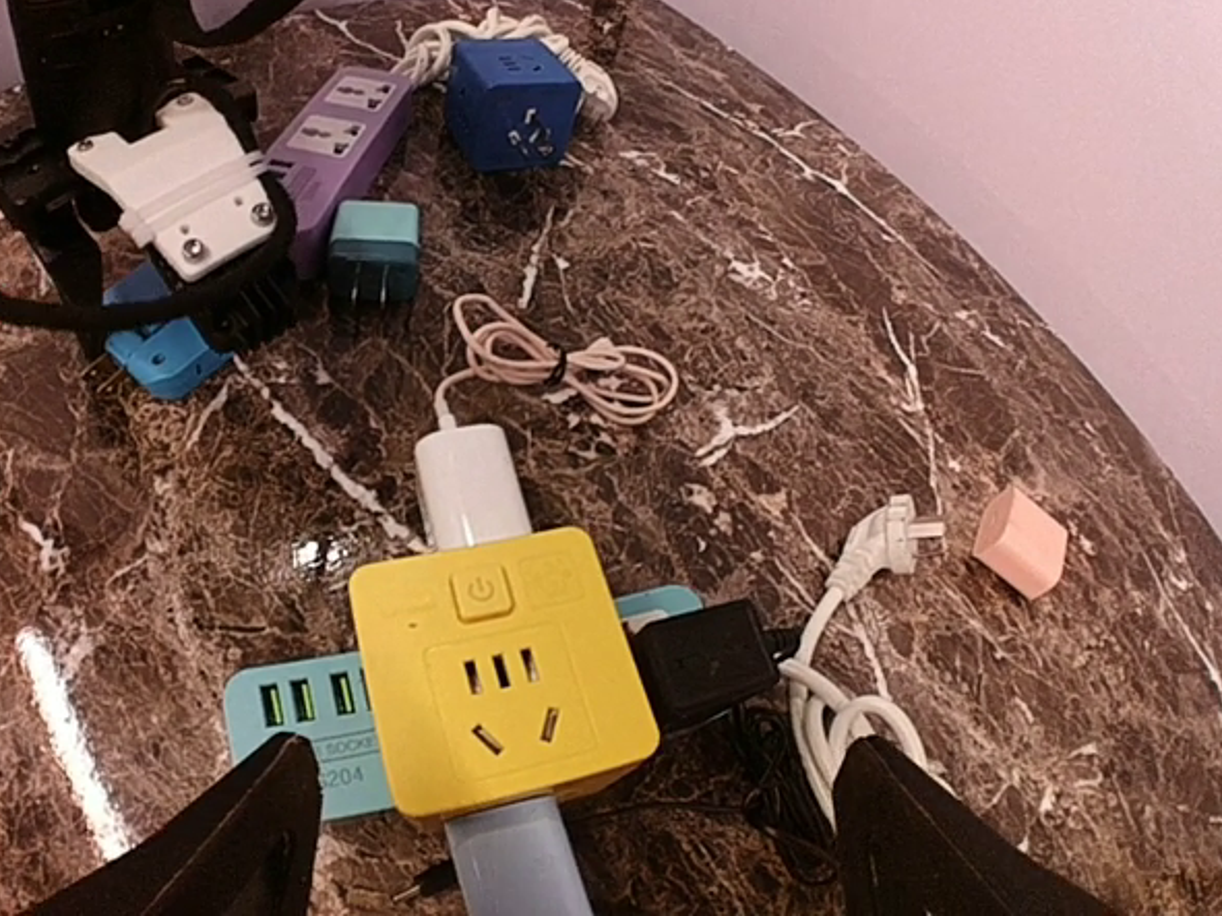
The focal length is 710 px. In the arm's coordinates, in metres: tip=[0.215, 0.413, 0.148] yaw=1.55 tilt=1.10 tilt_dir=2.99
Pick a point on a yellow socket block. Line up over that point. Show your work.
Yellow socket block: pixel (507, 697)
Going straight down, the gripper lands at: (515, 814)
Gap right in the picture ~ -0.005 m
Gap up in the picture ~ 0.025 m
Picture right, in the arm's axes = (cos(yaw), sin(yaw)) = (cos(1.55), sin(1.55)) = (0.021, 1.000)
Picture up, in the arm's axes = (-sin(yaw), cos(yaw)) = (-1.000, 0.021)
Move = gap right * picture right + gap up * picture up = -0.005 * (0.021, 1.000) + 0.025 * (-1.000, 0.021) = (-0.025, -0.004) m
Target = tip + move = (0.215, 0.413) + (-0.025, -0.004) = (0.190, 0.409) m
Distance to move = sqrt((-0.025)**2 + (-0.004)**2) = 0.025 m
Lined up before moving (within 0.02 m)? 0.025 >= 0.02, so no
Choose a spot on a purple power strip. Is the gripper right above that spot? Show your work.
Purple power strip: pixel (329, 156)
Going straight down, the gripper lands at: (515, 814)
Gap right in the picture ~ -0.104 m
Gap up in the picture ~ 0.289 m
Picture right, in the arm's axes = (cos(yaw), sin(yaw)) = (cos(1.55), sin(1.55)) = (0.021, 1.000)
Picture up, in the arm's axes = (-sin(yaw), cos(yaw)) = (-1.000, 0.021)
Move = gap right * picture right + gap up * picture up = -0.104 * (0.021, 1.000) + 0.289 * (-1.000, 0.021) = (-0.291, -0.098) m
Target = tip + move = (0.215, 0.413) + (-0.291, -0.098) = (-0.076, 0.315) m
Distance to move = sqrt((-0.291)**2 + (-0.098)**2) = 0.307 m
Lined up (within 0.02 m)? 0.307 >= 0.02, so no
